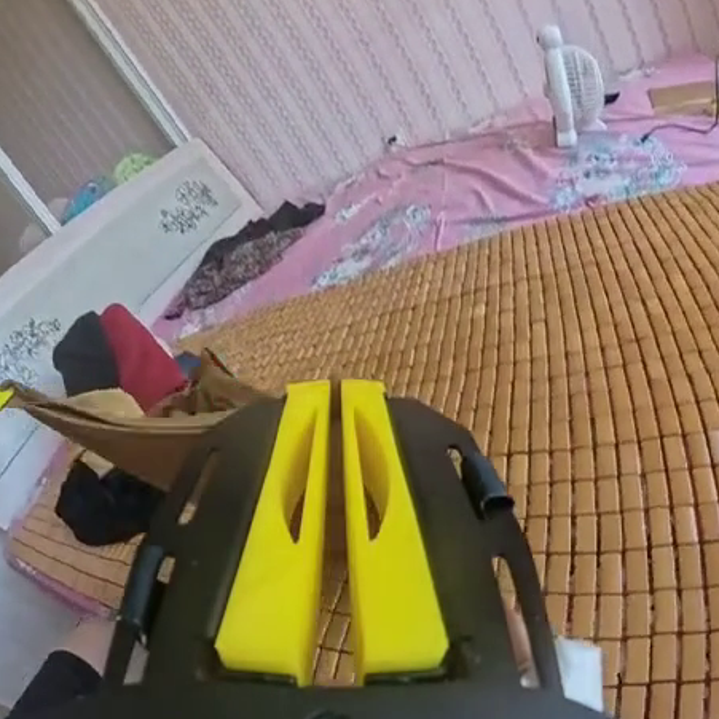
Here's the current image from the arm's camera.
**Question:** How much distance lies between the spot at [553, 711] and the spot at [297, 700], point to point in m? Round it.
**Answer:** approximately 0.03 meters

**Question:** The spot at [410, 592]: more than 0.05 meters from the lens or not? Reply YES or NO.
**Answer:** YES

**Question:** Estimate the distance between the camera and the spot at [243, 581]. In m, please. Round it.
**Answer:** approximately 0.07 meters

**Question:** Taking 0.02 meters as the threshold, is the spot at [297, 700] beyond it from the camera? Reply YES or NO.
**Answer:** YES

**Question:** Nearer to camera: the spot at [553, 711], or the spot at [142, 367]?
**Answer:** the spot at [553, 711]

**Question:** From the camera, how far is the spot at [506, 456] in m? Round it.
**Answer:** approximately 0.46 meters

**Question:** How long would a straight line from the spot at [410, 592] to the spot at [142, 367] be in m? Round it.
**Answer:** approximately 1.06 meters

